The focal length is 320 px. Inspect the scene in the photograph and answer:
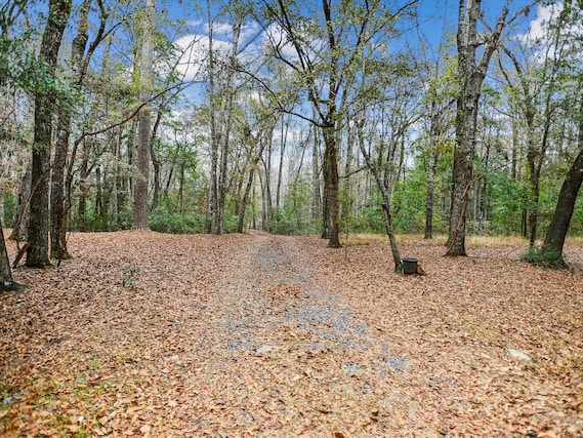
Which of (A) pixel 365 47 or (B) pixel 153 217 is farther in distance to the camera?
(B) pixel 153 217

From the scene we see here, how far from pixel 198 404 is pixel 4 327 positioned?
2.97 meters

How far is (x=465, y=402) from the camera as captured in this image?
2962 mm

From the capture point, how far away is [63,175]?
22.9 ft

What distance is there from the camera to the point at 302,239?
52.7 feet

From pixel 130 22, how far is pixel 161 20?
1.34m

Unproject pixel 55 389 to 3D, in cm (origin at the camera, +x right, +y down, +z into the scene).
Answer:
(-223, 161, 308)

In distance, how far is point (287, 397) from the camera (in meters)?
3.06

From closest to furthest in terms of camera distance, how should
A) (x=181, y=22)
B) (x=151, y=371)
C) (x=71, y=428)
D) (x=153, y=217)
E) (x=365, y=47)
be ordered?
(x=71, y=428)
(x=151, y=371)
(x=365, y=47)
(x=181, y=22)
(x=153, y=217)

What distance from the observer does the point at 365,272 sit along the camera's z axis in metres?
7.93

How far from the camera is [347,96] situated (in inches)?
338

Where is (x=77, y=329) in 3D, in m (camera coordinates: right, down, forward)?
(-2.82, 1.46, 4.30)

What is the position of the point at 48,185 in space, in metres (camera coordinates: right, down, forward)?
(-4.63, -0.65, 6.22)

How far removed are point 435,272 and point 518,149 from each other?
810 cm

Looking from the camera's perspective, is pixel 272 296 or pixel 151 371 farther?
pixel 272 296

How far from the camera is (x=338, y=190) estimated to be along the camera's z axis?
40.3 feet

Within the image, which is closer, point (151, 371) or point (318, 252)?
point (151, 371)

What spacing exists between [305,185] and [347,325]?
1982 centimetres

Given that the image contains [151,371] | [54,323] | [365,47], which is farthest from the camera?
[365,47]

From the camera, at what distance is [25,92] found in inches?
175

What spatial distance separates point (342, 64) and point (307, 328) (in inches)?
281

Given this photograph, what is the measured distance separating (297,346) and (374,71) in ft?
23.3

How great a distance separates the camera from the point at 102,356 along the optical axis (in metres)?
3.71
